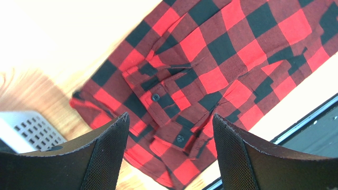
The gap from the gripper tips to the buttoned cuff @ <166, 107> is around 13.2 centimeters.
